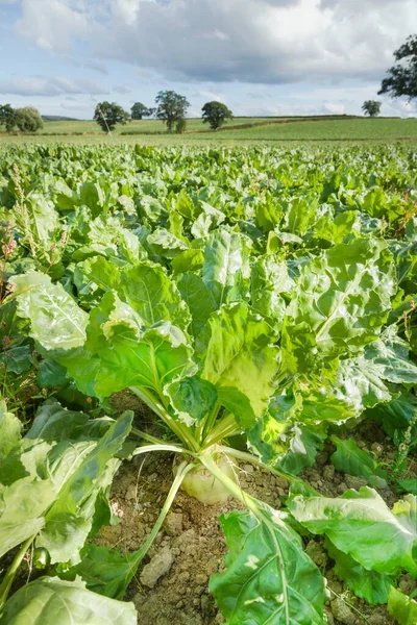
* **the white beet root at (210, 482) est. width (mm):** 101
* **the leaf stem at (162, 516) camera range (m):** 0.898
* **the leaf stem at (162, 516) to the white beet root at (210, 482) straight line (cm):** 11.2
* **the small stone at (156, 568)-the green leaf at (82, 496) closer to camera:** green leaf
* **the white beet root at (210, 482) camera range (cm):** 96.8
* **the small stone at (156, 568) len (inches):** 2.9
